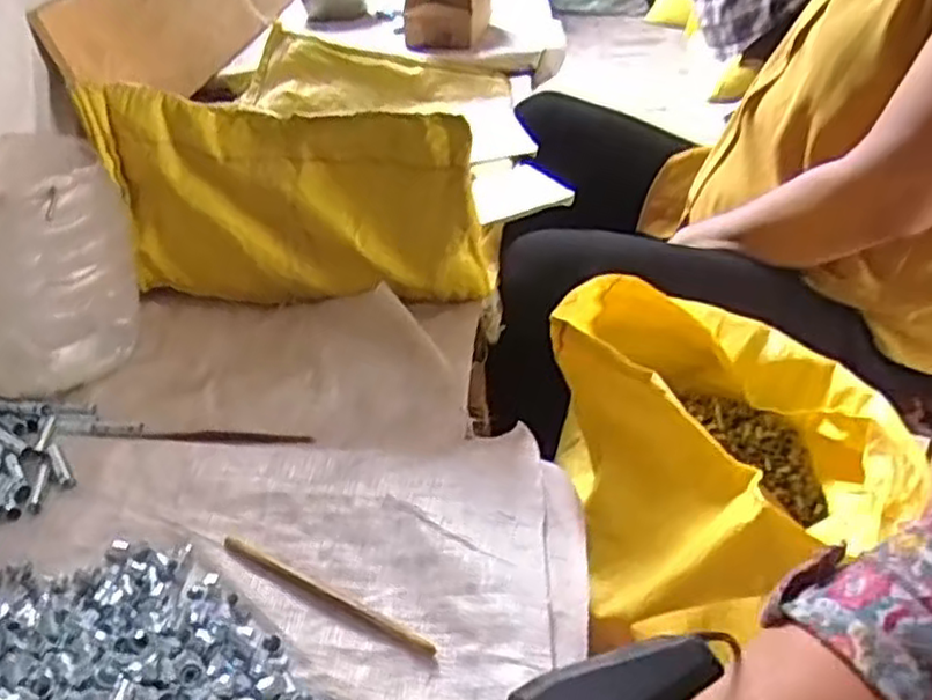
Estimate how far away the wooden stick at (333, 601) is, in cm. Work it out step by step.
Endpoints: (224, 539), (437, 653)
Physical span ~ 13.9 cm
Apparent span = sqrt((437 - 224)**2 + (653 - 539)**2) = 242 px
Focal length ~ 810 px
Distance = focal length * physical span / apparent span = 810 * 13.9 / 242 = 46.5 cm
